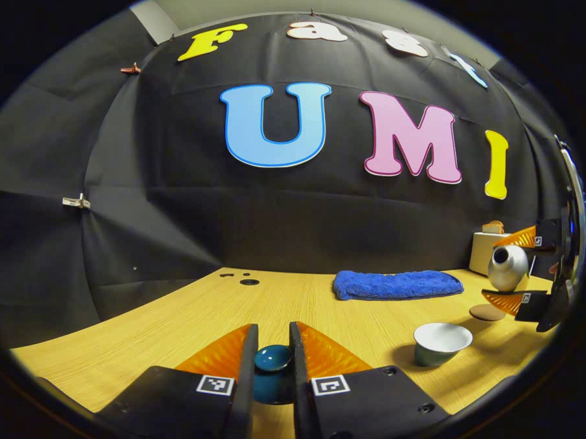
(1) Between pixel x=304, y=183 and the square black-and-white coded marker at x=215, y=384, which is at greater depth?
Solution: pixel x=304, y=183
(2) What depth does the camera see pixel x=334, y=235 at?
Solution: approximately 62.1 centimeters
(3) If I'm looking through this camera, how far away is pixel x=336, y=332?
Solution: approximately 29.0 centimeters
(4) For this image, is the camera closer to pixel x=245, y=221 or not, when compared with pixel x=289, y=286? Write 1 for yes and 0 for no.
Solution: 0
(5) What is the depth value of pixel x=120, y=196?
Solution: approximately 47.8 centimeters
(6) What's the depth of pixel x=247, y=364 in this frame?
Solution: approximately 7.8 centimeters
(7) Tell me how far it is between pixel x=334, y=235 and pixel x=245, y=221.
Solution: approximately 27.7 centimeters
